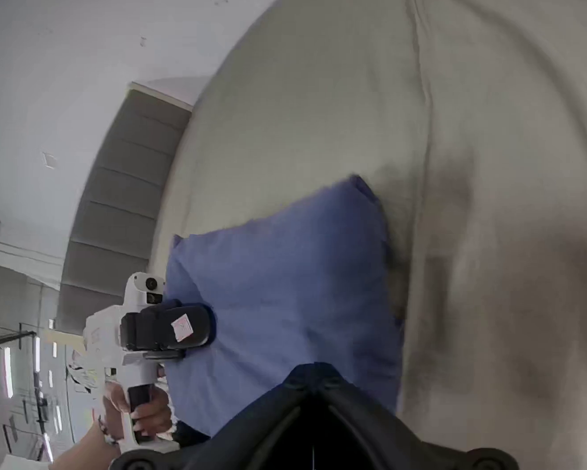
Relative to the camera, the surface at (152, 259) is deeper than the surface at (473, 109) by 28.1 inches.
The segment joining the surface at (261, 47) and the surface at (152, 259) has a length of 29.2 inches.
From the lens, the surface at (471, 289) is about 3.5 inches away.
